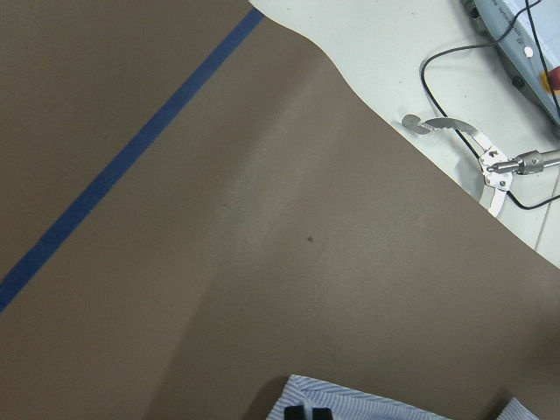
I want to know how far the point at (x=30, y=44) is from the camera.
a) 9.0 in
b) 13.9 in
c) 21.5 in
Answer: a
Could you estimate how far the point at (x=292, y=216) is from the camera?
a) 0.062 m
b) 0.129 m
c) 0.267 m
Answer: c
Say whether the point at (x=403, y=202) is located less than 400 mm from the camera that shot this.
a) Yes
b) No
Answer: a
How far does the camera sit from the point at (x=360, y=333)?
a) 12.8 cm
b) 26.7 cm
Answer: b
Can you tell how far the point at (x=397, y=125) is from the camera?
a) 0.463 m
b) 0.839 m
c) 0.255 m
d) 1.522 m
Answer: a
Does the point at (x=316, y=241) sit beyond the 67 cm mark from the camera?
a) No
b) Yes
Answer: a
